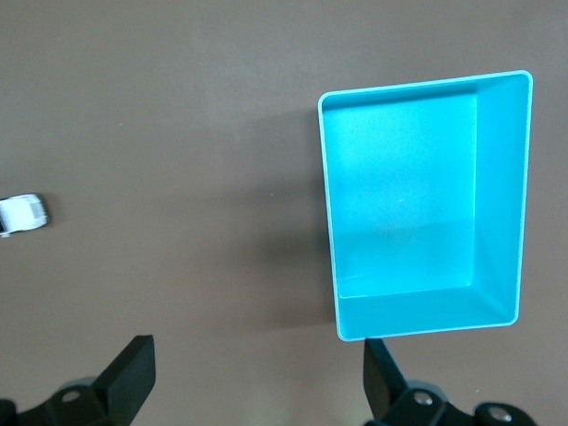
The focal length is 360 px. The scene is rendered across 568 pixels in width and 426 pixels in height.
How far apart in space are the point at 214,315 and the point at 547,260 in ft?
1.754

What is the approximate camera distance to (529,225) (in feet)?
1.757

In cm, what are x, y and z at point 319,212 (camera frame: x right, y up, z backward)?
(5.3, 0.0, -53.5)

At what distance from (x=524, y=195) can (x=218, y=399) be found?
22.47 inches

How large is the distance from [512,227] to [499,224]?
2.5 cm

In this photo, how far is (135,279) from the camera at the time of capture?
0.568 m

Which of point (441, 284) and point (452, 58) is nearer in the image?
point (452, 58)

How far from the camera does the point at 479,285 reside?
0.541 m

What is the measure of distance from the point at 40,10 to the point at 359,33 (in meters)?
0.425

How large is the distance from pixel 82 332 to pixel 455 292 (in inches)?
24.10

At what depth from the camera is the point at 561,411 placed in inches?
24.31

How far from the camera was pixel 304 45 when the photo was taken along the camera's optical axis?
481 mm

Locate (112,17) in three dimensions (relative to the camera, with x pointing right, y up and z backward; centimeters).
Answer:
(-22.9, 26.0, -47.6)

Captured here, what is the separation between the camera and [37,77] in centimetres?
49.6

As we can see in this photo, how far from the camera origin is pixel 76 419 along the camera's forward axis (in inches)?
3.80

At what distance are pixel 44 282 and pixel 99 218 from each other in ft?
0.490

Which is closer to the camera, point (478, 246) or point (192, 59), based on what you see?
point (192, 59)

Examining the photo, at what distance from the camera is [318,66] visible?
0.487 meters

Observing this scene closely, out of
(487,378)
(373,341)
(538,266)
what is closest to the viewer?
(373,341)

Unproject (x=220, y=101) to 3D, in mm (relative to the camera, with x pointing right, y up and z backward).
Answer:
(-88, 155, -500)

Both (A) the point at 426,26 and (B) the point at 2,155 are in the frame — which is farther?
(B) the point at 2,155

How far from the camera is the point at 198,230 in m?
0.545

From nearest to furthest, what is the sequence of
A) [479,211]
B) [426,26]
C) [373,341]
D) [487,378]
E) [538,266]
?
1. [373,341]
2. [426,26]
3. [479,211]
4. [538,266]
5. [487,378]
